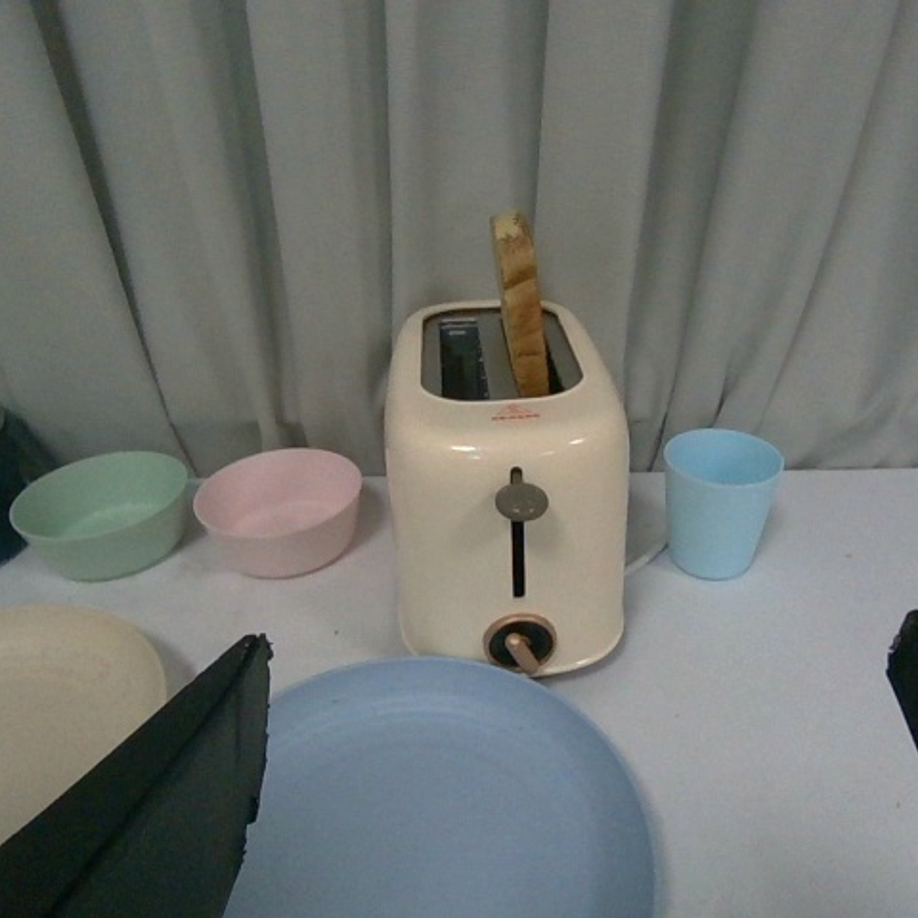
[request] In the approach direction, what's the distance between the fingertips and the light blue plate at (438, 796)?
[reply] 0.162 m
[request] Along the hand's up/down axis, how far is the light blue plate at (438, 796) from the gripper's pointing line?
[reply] 0.252 m down
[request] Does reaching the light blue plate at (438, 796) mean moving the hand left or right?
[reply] Left
